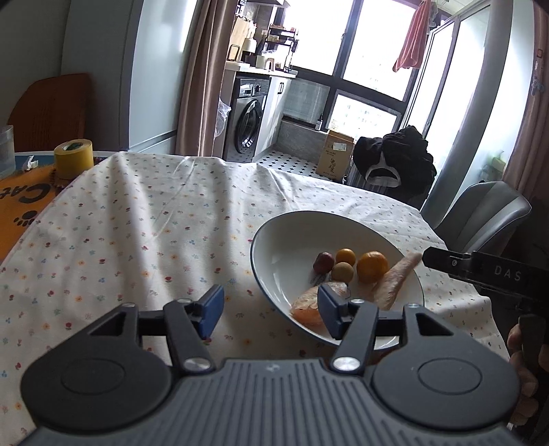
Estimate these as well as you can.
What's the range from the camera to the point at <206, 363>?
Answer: Relative to the camera, the point at <206, 363> sits at a depth of 6.0cm.
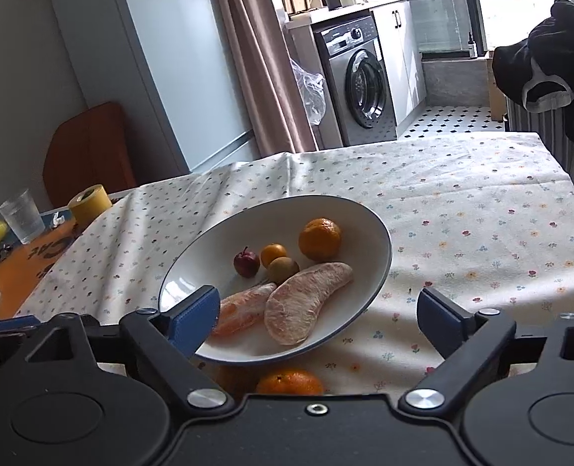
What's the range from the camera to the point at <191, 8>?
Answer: Relative to the camera, the point at <191, 8> sits at a depth of 102.0cm.
